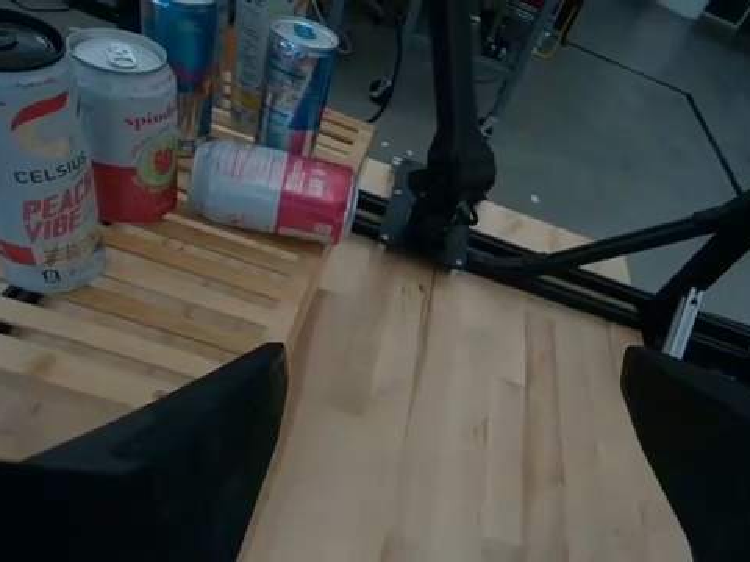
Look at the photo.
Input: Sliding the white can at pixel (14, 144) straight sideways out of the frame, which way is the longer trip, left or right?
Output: Right.
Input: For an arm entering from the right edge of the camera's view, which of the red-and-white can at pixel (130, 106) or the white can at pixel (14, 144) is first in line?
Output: The red-and-white can.
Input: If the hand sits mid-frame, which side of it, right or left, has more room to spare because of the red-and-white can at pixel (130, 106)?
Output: Right.
